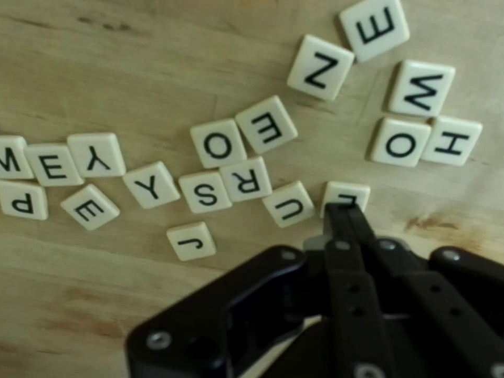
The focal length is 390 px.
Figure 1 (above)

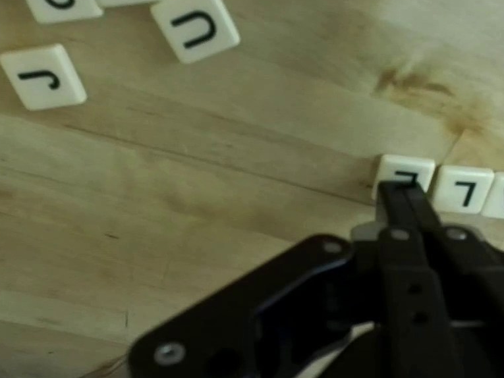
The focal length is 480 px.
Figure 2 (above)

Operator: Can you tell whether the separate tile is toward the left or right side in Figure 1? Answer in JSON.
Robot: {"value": "right"}
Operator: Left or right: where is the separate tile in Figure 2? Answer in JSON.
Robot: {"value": "left"}
